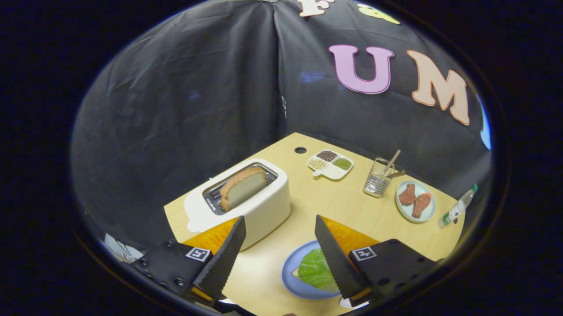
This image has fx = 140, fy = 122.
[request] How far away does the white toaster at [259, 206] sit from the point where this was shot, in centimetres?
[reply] ~23.5 cm
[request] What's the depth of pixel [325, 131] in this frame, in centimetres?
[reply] ~76.1 cm
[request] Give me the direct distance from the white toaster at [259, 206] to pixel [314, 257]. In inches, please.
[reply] ~8.0 in
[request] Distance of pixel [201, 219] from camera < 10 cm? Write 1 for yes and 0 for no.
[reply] 0
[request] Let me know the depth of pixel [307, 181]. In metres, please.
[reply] ~0.500 m
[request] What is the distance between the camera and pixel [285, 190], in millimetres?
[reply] ~286 mm
